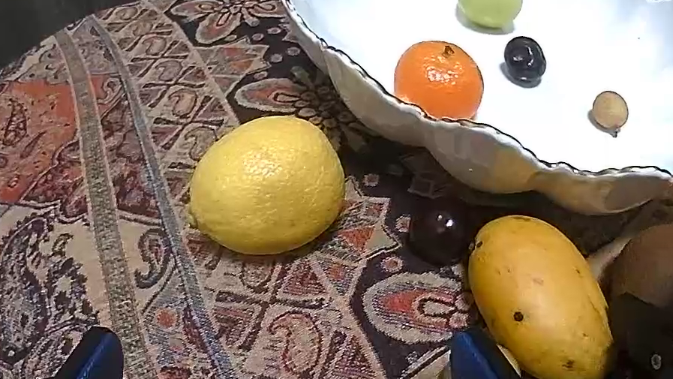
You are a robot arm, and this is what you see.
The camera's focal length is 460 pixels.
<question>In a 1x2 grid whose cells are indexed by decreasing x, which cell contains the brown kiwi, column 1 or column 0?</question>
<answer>Column 0.</answer>
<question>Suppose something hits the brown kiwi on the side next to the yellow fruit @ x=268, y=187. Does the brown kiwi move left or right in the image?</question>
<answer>Right.</answer>
